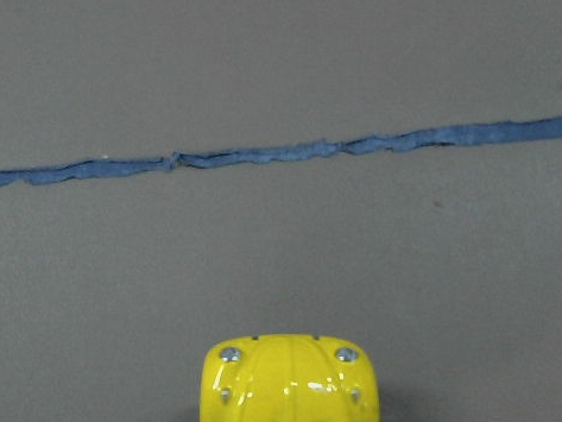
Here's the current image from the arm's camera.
> Which is the far one, point (383, 48) or point (49, 366)? Answer in a sentence.
Measured from the camera, the farther of point (383, 48) and point (49, 366) is point (383, 48).
> What's the camera's distance to point (151, 60) (centimeters)? Tell me briefly.
The z-distance from the camera to point (151, 60) is 23.4 centimetres.
> closer to camera: point (278, 99) or point (474, 421)? Answer in a sentence.
When point (278, 99) and point (474, 421) are compared by distance to the camera, the closer is point (474, 421).
> How far from the camera would you say point (486, 167) is (centimeters)? Tell me briefly.
Point (486, 167) sits 22.0 centimetres from the camera.
